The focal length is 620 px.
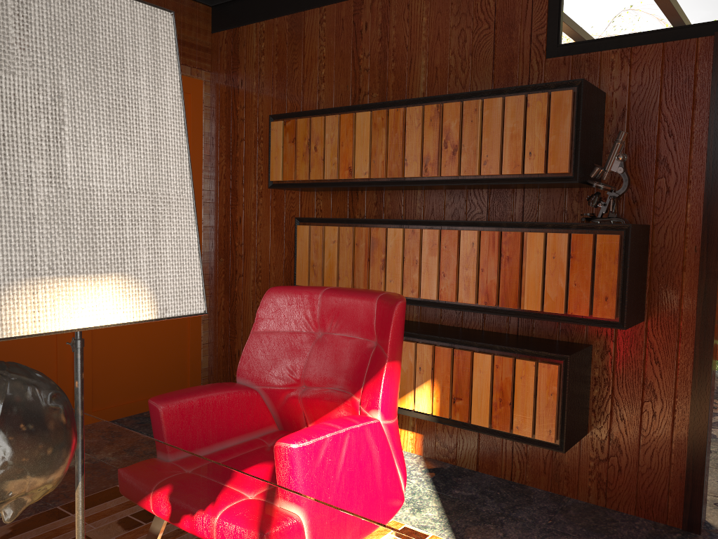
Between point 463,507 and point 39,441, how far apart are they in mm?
2341

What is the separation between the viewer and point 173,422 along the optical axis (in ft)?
5.93

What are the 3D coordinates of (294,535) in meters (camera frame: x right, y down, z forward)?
(-0.11, 0.46, 1.09)

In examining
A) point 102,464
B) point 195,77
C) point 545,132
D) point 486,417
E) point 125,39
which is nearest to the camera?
point 125,39

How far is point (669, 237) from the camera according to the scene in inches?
96.7

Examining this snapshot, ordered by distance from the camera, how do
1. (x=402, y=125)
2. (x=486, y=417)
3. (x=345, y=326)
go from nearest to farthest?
(x=345, y=326) < (x=486, y=417) < (x=402, y=125)

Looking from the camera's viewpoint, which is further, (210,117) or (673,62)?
(210,117)

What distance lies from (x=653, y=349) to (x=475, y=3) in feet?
5.70

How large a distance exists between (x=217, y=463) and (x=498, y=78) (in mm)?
2181

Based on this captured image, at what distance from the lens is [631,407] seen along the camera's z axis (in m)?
2.57

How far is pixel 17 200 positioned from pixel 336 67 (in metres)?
3.15

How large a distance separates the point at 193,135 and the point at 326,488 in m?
2.94

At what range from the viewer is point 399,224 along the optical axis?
2867 millimetres

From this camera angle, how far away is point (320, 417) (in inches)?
84.3

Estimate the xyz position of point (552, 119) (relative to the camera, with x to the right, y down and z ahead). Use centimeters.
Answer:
(75, -58, 239)

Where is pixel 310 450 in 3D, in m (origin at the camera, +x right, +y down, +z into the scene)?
(-0.12, 0.44, 1.50)

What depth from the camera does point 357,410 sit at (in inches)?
77.9

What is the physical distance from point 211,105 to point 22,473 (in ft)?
12.3

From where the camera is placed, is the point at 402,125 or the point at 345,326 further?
the point at 402,125

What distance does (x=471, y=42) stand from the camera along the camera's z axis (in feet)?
9.60

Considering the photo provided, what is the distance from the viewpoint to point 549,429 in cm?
246

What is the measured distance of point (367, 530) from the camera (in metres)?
1.11
